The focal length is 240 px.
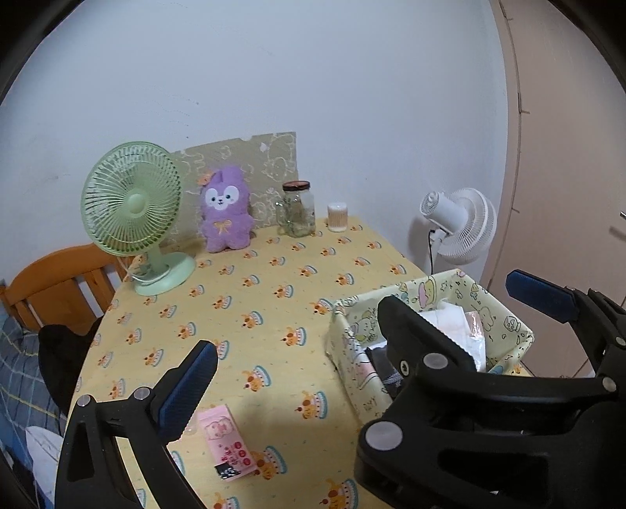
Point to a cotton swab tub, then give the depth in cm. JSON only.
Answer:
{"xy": [337, 216], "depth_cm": 63.1}

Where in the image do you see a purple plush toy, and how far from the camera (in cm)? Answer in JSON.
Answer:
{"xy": [225, 210], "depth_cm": 54.6}

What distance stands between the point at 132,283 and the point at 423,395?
0.656 metres

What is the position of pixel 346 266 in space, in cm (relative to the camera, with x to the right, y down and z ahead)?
(6.4, -1.6, 49.5)

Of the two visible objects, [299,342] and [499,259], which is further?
[499,259]

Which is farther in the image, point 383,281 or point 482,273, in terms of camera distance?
point 482,273

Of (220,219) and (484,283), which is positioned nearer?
(220,219)

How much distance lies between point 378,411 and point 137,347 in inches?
15.19

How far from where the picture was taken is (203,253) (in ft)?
1.928

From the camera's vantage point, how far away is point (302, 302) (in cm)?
40.8

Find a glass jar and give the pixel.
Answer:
(297, 210)

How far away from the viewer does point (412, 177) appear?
773 millimetres

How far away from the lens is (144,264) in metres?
0.482

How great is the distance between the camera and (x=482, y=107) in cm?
67.4

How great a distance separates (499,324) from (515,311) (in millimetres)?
1116

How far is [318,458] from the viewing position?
192 millimetres

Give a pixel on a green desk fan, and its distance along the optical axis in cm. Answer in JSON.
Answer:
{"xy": [135, 212], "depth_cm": 31.9}

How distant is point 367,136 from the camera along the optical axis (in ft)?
2.138

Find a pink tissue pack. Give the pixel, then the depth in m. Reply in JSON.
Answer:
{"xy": [227, 443], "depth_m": 0.196}

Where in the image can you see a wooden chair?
(59, 282)

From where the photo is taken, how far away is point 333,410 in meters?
0.242

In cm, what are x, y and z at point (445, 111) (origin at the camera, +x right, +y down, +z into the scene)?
(49.3, -61.8, 66.1)

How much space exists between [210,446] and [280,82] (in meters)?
0.768
